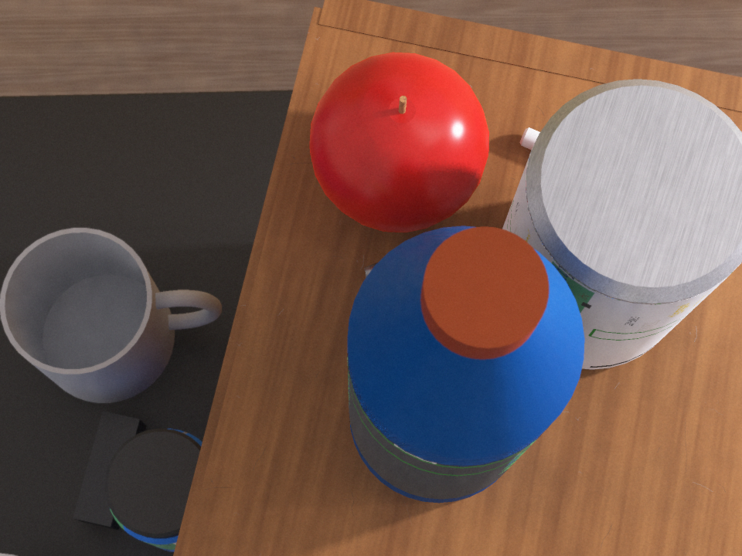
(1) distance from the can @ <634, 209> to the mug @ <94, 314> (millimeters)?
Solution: 526
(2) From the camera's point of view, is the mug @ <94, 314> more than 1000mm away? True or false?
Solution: False.
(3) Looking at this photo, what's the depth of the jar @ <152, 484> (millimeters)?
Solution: 705
